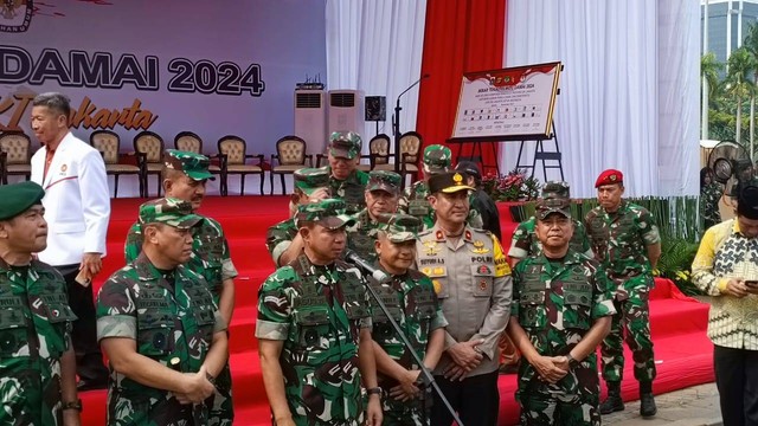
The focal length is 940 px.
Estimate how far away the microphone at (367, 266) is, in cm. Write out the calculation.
Edge pixels: (345, 253), (386, 281)
Physical size across the view ≈ 18.7 cm
Size in pixels = √((386 - 345)² + (281 - 253)²) = 50 px
Distance from the camera = focal length · physical size / size in pixels = 940 · 18.7 / 50 = 351.6 cm
